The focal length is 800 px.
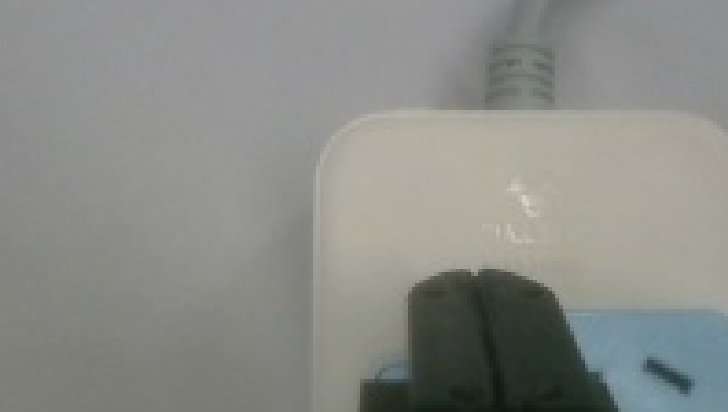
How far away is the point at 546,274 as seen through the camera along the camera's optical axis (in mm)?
125

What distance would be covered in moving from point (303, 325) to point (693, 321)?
0.233 feet

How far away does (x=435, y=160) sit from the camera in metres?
0.13

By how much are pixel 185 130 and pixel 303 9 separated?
0.114 feet

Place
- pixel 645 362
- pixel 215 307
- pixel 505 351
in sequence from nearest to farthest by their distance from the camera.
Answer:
pixel 505 351, pixel 645 362, pixel 215 307

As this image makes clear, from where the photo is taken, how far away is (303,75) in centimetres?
16.6

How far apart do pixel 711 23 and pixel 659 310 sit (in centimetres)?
7.3

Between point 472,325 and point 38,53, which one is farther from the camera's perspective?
point 38,53

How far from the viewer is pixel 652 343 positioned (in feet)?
0.40

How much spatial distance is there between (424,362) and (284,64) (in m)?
0.10

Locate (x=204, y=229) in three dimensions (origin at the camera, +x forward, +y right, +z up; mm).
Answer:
(159, -31, -5)

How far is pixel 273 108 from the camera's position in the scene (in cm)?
16.5

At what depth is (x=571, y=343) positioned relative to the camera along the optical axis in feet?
0.28

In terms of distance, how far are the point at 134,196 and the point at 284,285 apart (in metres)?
0.04

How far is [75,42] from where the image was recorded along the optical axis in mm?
170

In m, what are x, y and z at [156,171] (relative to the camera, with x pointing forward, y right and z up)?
(0.162, -0.041, 0.007)

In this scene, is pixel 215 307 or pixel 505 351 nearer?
pixel 505 351

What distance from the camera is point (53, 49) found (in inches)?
6.68

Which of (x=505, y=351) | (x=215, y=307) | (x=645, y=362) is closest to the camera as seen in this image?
(x=505, y=351)

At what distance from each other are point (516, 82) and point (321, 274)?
0.161 ft

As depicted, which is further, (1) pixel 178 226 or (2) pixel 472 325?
(1) pixel 178 226

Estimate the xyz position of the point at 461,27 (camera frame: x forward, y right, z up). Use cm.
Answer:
(16.7, 2.0, 3.6)

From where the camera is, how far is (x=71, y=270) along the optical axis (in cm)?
15.8
